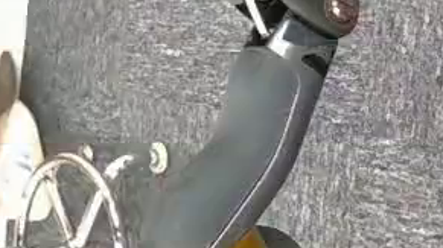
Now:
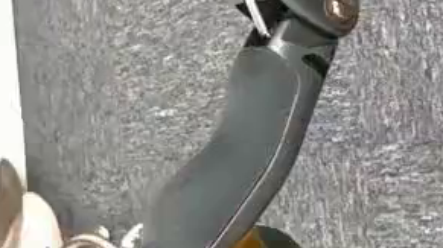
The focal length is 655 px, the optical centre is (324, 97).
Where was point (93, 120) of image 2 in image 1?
[98, 41]
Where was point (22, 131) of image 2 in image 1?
[24, 32]
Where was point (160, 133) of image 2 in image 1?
[163, 70]
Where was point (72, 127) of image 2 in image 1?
[75, 41]
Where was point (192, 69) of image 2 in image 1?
[207, 16]
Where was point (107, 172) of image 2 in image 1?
[102, 95]
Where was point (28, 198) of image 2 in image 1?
[17, 104]
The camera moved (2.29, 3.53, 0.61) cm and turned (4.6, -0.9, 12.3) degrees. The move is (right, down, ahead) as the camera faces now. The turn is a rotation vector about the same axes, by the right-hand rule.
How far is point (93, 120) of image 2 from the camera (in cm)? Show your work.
Match in image 1: (98, 41)
Lens distortion: small
Without the rotation = (98, 41) rotated by (-4.6, 0.9, -12.3) degrees = (108, 141)
Shift in y = 141 − 120 = 21 px
Pixels from centre = 141 − 97 = 44 px
Depth = (focal length × move down − pixels from centre × move ahead) / shift = (655 × 3.53 − 44 × 0.61) / 21 = (2312.15 − 26.84) / 21 = 2285.31 / 21 = 108.8 cm
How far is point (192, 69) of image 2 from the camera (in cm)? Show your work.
Match in image 1: (207, 16)
Lens distortion: small
Without the rotation = (207, 16) rotated by (-4.6, 0.9, -12.3) degrees = (209, 94)
Shift in y = 94 − 69 = 25 px
Pixels from centre = 94 − 97 = -3 px
Depth = (focal length × move down − pixels from centre × move ahead) / shift = (655 × 3.53 − (-3) × 0.61) / 25 = (2312.15 − (-1.83)) / 25 = 2313.98 / 25 = 92.6 cm
